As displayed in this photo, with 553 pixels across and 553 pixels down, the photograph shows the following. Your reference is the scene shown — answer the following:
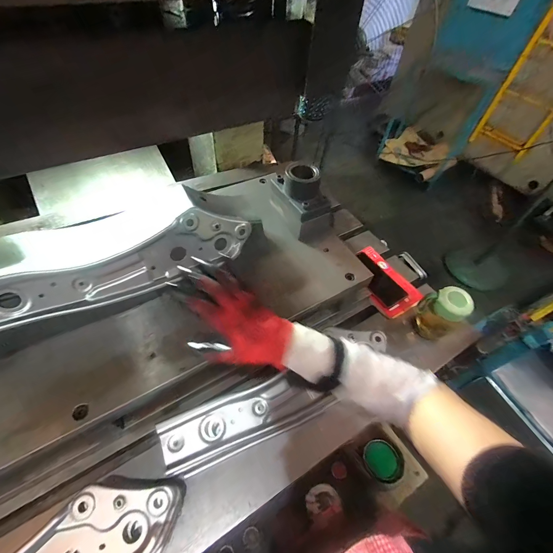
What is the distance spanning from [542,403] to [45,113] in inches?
50.24

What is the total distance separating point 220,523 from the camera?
0.433 m

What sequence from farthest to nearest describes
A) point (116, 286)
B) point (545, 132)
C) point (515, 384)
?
point (545, 132), point (515, 384), point (116, 286)

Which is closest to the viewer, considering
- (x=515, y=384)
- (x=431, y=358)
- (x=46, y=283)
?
(x=46, y=283)

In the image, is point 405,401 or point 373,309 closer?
point 405,401

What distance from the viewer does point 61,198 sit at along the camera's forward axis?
0.972 m

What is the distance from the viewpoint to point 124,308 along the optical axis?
472 millimetres

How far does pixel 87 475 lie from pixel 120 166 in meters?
0.993

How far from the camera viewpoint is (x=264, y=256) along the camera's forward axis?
567mm

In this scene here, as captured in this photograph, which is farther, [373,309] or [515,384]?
[515,384]

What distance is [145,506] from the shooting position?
397 millimetres

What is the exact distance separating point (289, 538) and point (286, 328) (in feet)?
1.180

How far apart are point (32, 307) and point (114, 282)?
0.103 meters

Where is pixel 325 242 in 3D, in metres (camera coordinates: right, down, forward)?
(0.108, -0.075, 0.625)

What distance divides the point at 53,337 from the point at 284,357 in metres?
0.366

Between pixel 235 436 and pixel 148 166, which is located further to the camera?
pixel 148 166

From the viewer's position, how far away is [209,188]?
80.9 centimetres

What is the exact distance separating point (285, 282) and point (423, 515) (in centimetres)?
49.7

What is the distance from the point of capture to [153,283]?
470 millimetres

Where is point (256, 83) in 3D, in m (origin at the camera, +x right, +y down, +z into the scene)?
(-0.023, -0.218, 0.318)

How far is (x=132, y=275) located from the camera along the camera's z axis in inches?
17.76

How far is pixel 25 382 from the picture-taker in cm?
41.8

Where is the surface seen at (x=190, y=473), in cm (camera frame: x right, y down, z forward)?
(-14.0, 32.0, 45.9)
